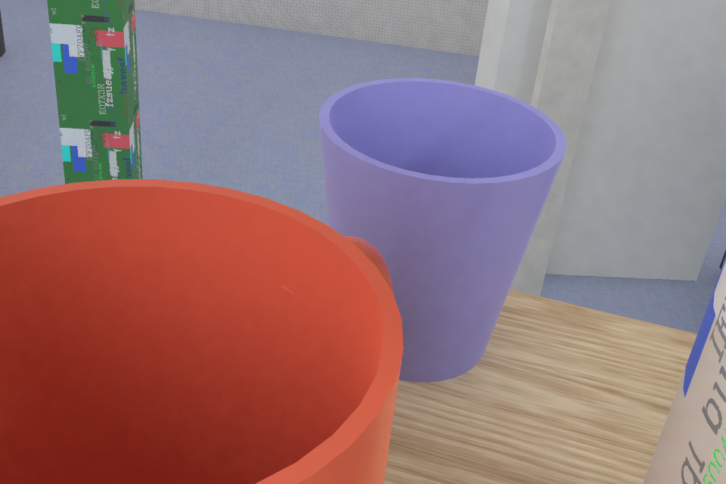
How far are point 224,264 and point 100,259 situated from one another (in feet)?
0.08

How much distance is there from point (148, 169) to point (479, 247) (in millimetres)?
2104

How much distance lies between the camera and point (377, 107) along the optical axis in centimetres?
29.4

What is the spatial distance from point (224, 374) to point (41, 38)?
120.51 inches

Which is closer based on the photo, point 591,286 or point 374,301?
point 374,301

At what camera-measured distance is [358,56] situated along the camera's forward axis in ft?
10.21

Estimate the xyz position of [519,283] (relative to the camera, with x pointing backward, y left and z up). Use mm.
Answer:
(-1886, -335, -90)

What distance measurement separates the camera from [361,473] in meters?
0.12

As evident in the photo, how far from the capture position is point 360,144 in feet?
0.97

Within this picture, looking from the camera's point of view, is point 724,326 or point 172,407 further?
point 172,407

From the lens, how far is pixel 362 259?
0.15 m

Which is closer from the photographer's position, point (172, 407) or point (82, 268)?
point (82, 268)

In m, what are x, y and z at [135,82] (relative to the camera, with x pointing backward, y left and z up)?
(-1.608, 0.414, 0.291)

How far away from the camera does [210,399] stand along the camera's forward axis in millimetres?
198

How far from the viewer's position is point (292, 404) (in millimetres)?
187

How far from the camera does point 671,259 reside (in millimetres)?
2002

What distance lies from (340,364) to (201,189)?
0.04 meters
